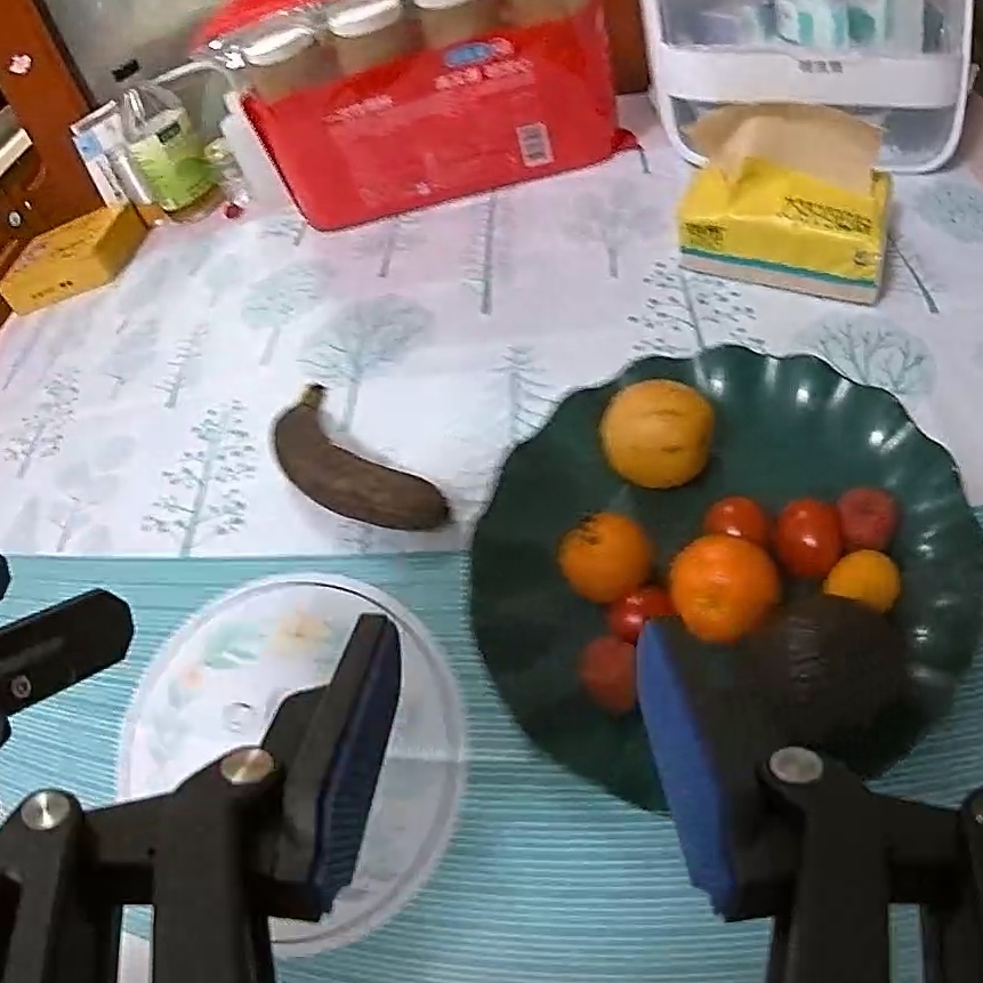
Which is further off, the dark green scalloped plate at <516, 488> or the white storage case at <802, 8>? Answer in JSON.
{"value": "white storage case"}
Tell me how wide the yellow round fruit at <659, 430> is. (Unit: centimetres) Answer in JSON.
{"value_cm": 5.3}
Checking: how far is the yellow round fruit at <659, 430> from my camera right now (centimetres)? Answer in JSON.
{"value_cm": 30.9}
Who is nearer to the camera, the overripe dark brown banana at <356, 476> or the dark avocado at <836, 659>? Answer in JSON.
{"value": "dark avocado"}
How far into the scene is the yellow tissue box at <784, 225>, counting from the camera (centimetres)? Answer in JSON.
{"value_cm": 37.9}
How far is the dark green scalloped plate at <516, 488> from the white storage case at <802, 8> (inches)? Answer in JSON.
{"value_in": 15.4}
